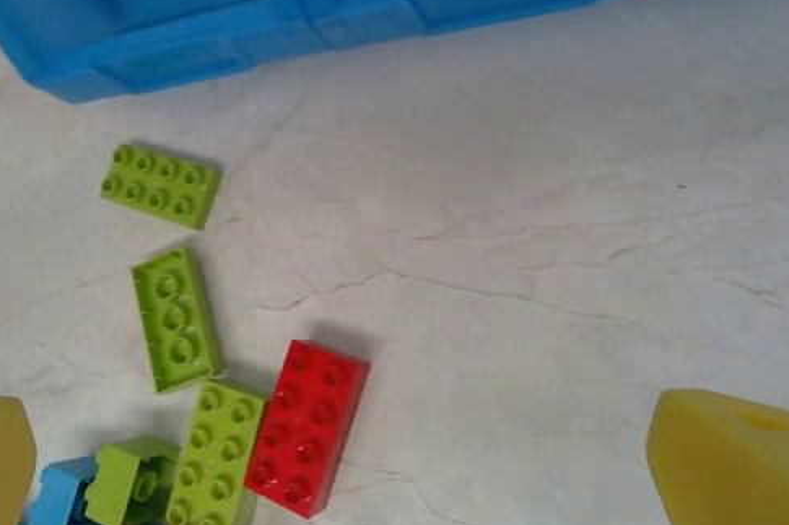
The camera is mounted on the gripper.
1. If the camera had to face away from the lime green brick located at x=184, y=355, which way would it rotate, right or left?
right
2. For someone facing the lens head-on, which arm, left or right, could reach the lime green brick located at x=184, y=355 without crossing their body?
right
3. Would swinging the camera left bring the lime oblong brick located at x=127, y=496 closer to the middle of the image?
yes
